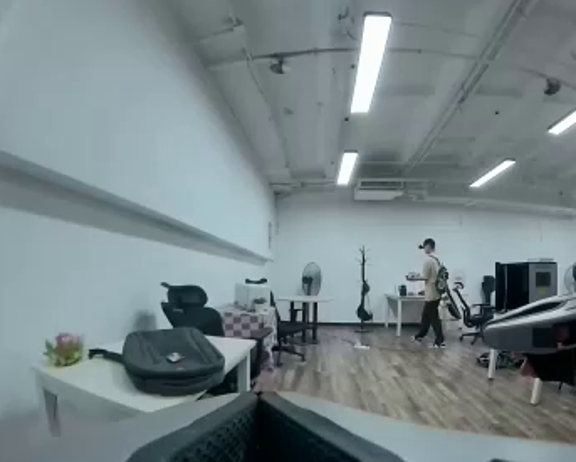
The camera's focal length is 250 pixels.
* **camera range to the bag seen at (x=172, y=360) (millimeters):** 715
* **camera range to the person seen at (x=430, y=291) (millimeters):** 3938
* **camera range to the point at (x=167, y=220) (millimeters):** 1691
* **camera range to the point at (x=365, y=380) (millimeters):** 2368
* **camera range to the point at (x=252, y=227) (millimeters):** 3814
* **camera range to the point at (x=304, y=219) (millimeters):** 5688
